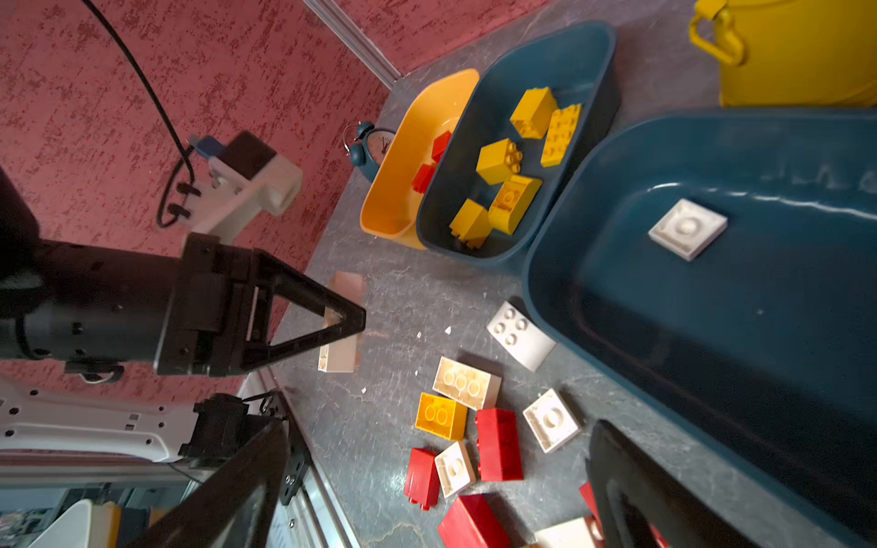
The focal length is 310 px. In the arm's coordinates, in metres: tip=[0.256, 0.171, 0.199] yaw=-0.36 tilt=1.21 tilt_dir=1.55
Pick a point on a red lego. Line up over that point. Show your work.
Red lego: pixel (498, 446)
Spot straight below the gripper: (616, 469)
Offset right in the picture ~ -0.072 m
Offset up in the picture ~ 0.017 m
Picture right, in the arm's axes = (cos(yaw), sin(yaw)) = (cos(-0.36), sin(-0.36)) = (0.936, -0.352)
Picture up, in the arm's axes = (-sin(yaw), cos(yaw)) = (0.352, 0.936)
Move = offset right * picture right + offset up * picture up = -0.072 * (0.936, -0.352) + 0.017 * (0.352, 0.936) = (-0.061, 0.041) m
Goal = tip + move = (0.256, 0.171) + (-0.061, 0.041) = (0.195, 0.212) m
Length of the move = sqrt((-0.061)**2 + 0.041**2) = 0.073 m
Already lined up (within 0.02 m)? 0.073 >= 0.02, so no
